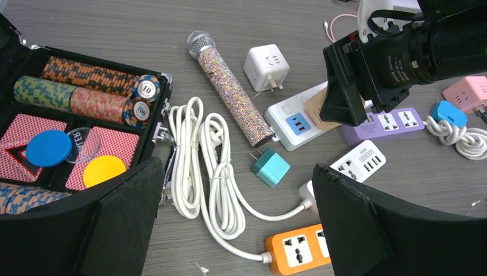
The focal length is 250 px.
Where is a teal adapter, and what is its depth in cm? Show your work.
Position in the image: (271, 167)
Opposite edges: (259, 157), (282, 178)
Span in pixels = √((282 - 259)² + (178 - 157)²) = 31 px
True span ≈ 4.4 cm
Distance from the camera = focal length · true span / span in pixels = 250 · 4.4 / 31 = 35.5 cm
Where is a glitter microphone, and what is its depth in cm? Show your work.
Position in the image: (203, 52)
Opposite edges: (219, 94), (238, 81)
Span in pixels = √((238 - 219)² + (94 - 81)²) = 23 px
True span ≈ 3.7 cm
Distance from the camera = focal length · true span / span in pixels = 250 · 3.7 / 23 = 40.2 cm
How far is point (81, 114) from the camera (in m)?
0.333
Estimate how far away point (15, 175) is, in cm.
29.6
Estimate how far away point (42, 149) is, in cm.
30.7
